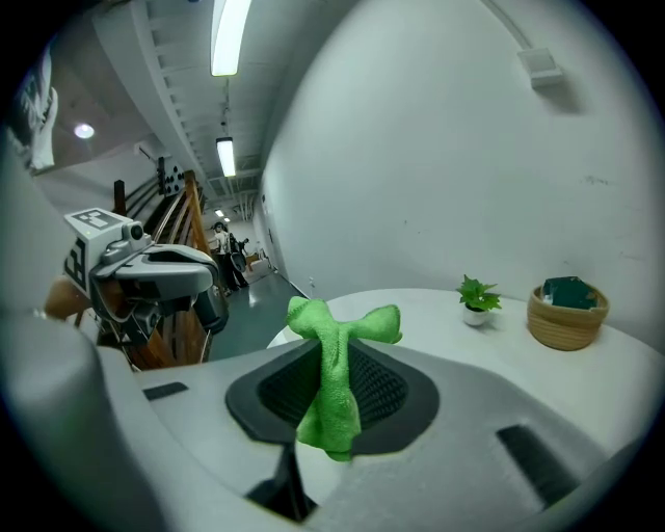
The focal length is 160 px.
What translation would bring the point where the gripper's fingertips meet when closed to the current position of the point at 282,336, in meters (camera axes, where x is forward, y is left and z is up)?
(0.294, 0.136, -0.155)

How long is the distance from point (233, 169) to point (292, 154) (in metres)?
1.75

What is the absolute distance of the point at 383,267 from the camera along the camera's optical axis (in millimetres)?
734

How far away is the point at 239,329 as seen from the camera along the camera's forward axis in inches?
68.75

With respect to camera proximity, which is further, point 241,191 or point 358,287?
point 241,191

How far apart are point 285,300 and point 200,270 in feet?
7.95

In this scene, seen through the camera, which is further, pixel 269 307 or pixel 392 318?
pixel 269 307

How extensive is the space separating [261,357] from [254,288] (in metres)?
3.58

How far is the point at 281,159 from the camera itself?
1.61 meters

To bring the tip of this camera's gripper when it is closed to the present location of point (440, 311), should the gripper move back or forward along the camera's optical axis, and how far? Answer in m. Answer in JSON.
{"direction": "forward", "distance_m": 0.254}

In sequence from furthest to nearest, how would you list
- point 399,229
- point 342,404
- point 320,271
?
point 320,271
point 399,229
point 342,404

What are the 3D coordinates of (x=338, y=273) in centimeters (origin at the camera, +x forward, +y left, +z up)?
(115.7, -3.5, -9.1)

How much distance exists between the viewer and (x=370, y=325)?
12.0 centimetres

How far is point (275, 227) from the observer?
2772 millimetres

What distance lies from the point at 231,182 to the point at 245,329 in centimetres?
321.6

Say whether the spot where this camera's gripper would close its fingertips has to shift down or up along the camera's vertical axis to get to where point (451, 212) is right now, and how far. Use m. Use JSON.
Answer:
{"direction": "up", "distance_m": 0.203}

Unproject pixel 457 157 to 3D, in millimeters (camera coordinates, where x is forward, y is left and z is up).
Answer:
(328, -355, 298)

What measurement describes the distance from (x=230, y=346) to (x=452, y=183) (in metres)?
2.19

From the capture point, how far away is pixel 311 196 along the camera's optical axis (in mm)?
1207

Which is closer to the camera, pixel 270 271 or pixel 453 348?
pixel 453 348

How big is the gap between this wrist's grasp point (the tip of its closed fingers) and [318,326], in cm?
0.8

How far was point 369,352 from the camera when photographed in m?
0.08

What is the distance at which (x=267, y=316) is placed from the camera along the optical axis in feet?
6.57

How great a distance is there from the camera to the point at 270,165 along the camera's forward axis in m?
2.10

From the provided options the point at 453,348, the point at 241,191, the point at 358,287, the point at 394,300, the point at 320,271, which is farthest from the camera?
the point at 241,191

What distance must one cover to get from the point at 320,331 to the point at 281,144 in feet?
6.67

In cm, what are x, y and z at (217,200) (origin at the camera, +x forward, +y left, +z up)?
(345.2, 307.4, 163.7)
